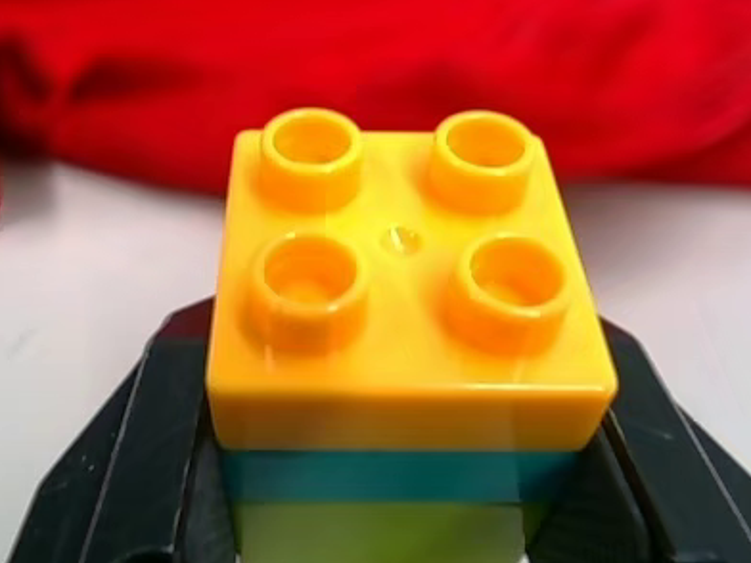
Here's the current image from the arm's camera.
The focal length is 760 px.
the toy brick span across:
0.033 m.
